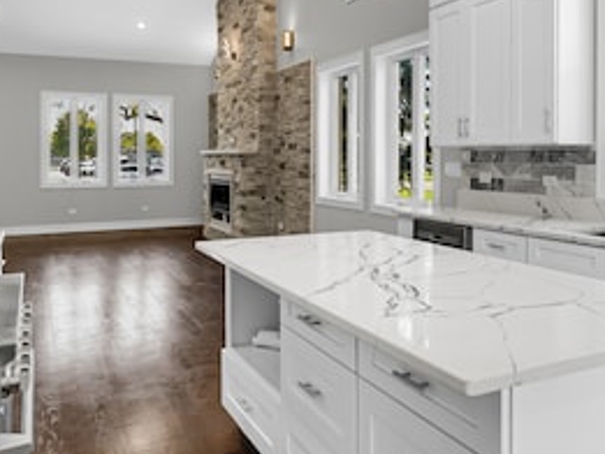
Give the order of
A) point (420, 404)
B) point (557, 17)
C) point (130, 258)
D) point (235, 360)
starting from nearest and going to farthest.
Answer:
point (420, 404) → point (235, 360) → point (557, 17) → point (130, 258)

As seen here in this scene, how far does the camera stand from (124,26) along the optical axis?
32.3 feet

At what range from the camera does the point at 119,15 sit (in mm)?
9530

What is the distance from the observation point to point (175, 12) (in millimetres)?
9613

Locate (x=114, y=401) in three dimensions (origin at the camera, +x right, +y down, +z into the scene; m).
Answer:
(-0.94, 0.89, 3.48)

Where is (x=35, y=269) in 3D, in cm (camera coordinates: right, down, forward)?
(-297, 47, 768)

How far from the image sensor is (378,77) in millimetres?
5789

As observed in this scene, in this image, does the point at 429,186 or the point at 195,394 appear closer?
the point at 195,394

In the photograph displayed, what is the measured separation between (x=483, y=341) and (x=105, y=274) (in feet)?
21.3

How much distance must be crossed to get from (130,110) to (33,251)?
3.04 metres

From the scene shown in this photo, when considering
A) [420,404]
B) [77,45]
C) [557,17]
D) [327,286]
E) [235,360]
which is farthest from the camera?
[77,45]

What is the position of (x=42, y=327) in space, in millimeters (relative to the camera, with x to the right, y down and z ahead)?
(-1877, 730, 4999)

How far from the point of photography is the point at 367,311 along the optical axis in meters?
1.54

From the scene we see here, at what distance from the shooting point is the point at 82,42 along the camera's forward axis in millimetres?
10179

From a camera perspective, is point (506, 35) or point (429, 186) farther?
point (429, 186)

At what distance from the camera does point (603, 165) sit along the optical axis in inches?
141

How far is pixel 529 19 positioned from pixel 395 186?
8.25 ft

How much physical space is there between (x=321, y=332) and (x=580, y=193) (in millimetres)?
2496

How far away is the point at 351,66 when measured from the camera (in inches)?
244

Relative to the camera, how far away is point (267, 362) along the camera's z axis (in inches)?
104

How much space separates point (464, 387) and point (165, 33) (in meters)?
9.91

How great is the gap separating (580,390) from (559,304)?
0.36 meters

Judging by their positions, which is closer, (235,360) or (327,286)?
(327,286)
